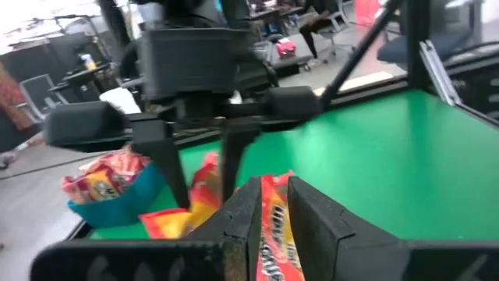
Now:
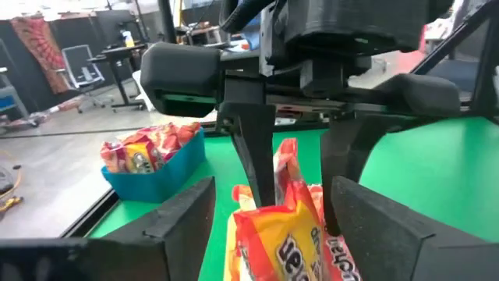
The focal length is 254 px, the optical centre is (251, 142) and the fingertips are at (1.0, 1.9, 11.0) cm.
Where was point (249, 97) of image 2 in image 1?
[154, 132]
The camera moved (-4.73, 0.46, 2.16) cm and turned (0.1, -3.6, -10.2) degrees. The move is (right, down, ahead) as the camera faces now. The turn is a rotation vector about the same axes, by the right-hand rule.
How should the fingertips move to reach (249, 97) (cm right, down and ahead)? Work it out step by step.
Match in image 1: (154, 132)
Lens distortion: small
With the camera's turn undone = (154, 132) rotated by (-0.1, 3.6, 10.2) degrees = (175, 117)
Parallax in x = 175 − 249 = -74 px
Pixels from centre = 175 − 251 = -76 px
Depth = (focal length × move right − pixels from centre × move ahead) ÷ parallax = (254 × (-4.73) − (-76) × 2.16) ÷ (-74) = (-1201.42 − (-164.16)) ÷ (-74) = -1037.26 ÷ (-74) = 14.0 cm
Right of the camera = (x − centre x) × depth ÷ focal length = (249 − 251) × 14.0 ÷ 254 = -0.1 cm
Down from the camera = (y − centre y) × depth ÷ focal length = (97 − 142) × 14.0 ÷ 254 = -2.5 cm
From the fingertips = (right, down, depth) − fingertips = (-0.1, -2.5, 14.0) − (1.0, 1.9, 11.0) = (-1.1, -4.4, 3.0) cm
If I closed now, would that point be between the fingertips? no
